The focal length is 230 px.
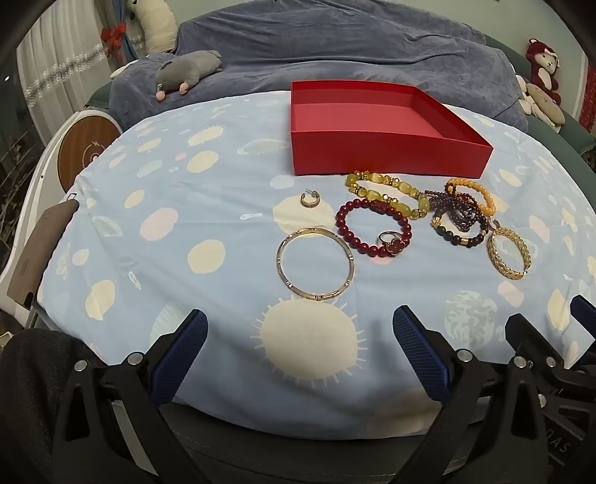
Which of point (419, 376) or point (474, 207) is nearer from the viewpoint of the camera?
point (419, 376)

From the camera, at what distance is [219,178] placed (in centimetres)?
24.0

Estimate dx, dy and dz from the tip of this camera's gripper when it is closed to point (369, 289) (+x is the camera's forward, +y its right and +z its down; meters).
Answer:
(0.019, 0.049, -0.002)

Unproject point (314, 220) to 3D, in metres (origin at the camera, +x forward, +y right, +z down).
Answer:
(0.191, 0.013, -0.018)

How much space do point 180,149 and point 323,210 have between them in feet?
0.861

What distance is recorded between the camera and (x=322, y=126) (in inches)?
11.97

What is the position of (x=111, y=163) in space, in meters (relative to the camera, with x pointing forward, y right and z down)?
(0.330, -0.378, -0.159)

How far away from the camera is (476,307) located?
0.422 feet

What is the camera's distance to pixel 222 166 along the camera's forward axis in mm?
255

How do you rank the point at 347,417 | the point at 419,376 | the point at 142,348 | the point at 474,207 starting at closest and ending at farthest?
the point at 419,376 → the point at 347,417 → the point at 142,348 → the point at 474,207

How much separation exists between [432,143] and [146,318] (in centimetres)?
30.6

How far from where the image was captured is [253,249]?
0.583ft

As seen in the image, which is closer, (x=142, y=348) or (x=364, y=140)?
(x=142, y=348)

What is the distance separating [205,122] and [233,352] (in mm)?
398

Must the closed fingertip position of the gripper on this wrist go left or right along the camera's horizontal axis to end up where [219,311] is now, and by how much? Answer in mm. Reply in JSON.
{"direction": "left", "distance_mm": 54}

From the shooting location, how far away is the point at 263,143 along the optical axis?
28.1cm

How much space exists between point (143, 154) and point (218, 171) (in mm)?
211

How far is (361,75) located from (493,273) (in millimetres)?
942

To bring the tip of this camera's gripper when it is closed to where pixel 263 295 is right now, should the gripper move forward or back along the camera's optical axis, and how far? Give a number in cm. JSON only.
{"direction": "forward", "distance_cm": 2.2}

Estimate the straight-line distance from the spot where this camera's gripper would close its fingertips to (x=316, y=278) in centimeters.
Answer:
3.2

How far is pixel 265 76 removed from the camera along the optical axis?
31.30 inches

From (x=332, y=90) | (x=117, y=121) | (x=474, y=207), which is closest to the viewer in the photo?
(x=474, y=207)

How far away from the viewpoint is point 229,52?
3.296 feet

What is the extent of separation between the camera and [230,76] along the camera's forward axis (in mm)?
842

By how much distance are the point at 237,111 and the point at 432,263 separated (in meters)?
0.412

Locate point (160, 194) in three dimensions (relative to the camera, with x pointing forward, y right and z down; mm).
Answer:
(237, -166, -58)

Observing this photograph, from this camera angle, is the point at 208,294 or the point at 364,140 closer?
the point at 208,294
